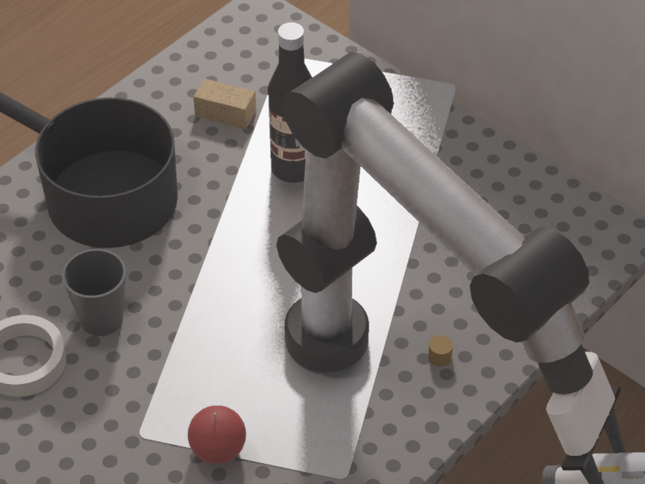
For this image, determine the depth of the box near x=225, y=103. A rough figure will do. Tell me briefly.
Depth: 2.2 meters.

Taking 1 meter as the threshold, is the bottle near x=280, y=85 beyond it from the camera? (yes/no)
Yes.

What is the distance between the camera and the cup near x=96, y=289? A rough figure will do. Tell me briefly.
Around 2.0 meters.

